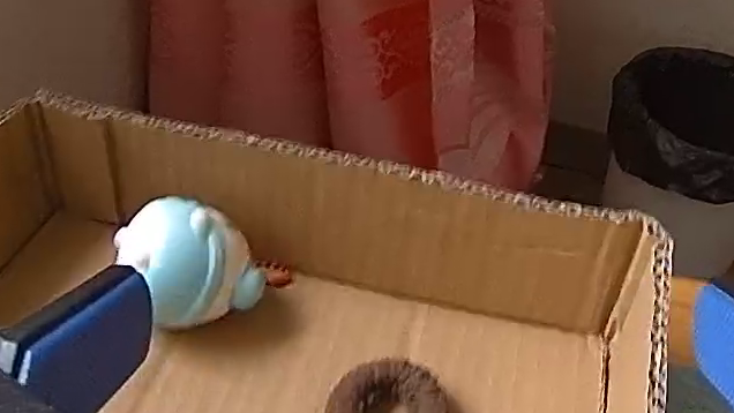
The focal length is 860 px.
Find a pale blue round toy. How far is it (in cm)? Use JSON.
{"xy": [181, 245], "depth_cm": 28.3}
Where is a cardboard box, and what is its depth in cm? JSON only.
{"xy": [534, 307], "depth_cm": 32.1}
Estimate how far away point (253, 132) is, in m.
0.812
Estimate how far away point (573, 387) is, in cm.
30.2
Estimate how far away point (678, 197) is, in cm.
98.5
